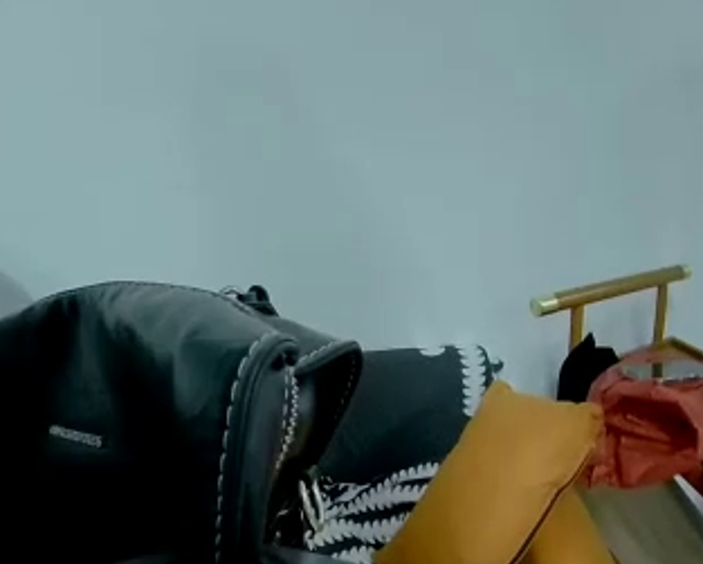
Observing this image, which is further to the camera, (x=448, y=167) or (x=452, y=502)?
(x=448, y=167)

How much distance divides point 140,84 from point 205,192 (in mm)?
256

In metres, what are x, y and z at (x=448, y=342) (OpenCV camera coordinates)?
(0.183, 0.107, 0.660)

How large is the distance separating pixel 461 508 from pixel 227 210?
1.984 ft

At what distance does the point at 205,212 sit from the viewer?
2.013 feet

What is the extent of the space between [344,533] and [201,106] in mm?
807

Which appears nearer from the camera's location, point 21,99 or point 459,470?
point 459,470

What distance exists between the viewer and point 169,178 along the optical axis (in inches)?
23.56

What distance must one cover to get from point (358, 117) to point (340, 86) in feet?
0.20

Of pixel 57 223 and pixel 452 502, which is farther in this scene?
pixel 57 223

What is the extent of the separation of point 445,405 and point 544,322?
24.6 centimetres

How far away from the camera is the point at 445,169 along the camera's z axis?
2.018ft

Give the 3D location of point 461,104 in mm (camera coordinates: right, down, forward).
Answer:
(194, -298, 598)

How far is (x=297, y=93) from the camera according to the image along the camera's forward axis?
1.927ft

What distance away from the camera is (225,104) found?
0.58 metres

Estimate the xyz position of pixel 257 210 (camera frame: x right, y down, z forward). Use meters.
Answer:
(-0.163, -0.135, 0.617)

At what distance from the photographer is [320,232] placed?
2.057 feet

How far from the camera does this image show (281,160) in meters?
0.61

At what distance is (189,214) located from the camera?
612 millimetres

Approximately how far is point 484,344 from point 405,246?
0.769 ft

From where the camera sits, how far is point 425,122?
602 mm
